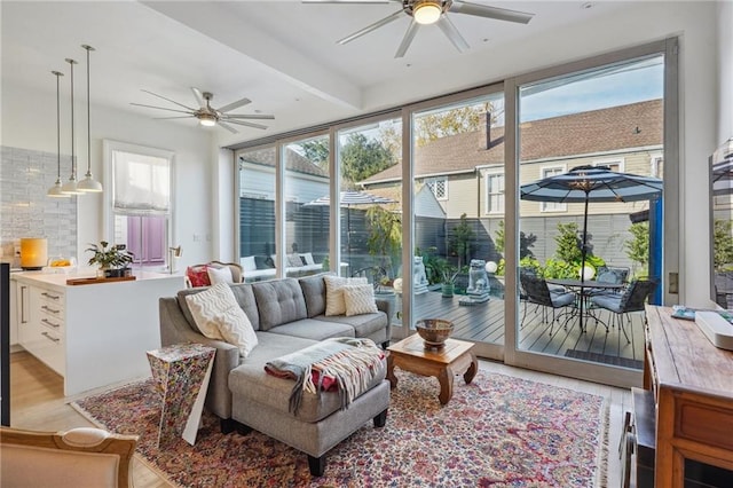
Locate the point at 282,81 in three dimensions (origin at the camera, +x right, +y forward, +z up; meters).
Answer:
(-1.03, 4.30, 1.98)

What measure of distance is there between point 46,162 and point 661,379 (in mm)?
6217

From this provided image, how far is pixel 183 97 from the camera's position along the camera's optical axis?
15.5 ft

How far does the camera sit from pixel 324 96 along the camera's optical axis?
4176mm

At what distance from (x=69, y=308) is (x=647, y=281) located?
16.0ft

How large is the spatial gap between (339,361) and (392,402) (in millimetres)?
914

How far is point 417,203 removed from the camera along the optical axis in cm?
438

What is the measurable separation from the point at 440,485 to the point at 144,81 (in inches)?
196

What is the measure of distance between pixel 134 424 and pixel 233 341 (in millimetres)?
872

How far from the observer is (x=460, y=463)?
205 centimetres

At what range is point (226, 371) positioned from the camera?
2.29 m

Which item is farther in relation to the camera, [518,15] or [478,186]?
[478,186]

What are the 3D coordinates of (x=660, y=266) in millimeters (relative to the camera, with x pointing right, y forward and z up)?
(2467, 2959, -188)

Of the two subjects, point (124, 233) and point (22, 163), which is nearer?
point (22, 163)

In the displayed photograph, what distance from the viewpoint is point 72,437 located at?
3.08 ft

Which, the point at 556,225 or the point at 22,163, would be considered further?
the point at 22,163

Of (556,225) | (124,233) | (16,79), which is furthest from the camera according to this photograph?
(124,233)

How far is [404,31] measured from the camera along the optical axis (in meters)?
3.35

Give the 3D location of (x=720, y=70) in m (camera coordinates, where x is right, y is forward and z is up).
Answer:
(2.54, 2.52, 1.24)

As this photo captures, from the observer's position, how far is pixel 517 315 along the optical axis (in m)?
3.63

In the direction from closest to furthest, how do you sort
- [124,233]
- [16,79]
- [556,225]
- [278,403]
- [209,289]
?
1. [278,403]
2. [209,289]
3. [556,225]
4. [16,79]
5. [124,233]

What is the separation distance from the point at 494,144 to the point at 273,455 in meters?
3.48

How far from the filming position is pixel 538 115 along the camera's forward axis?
352 centimetres
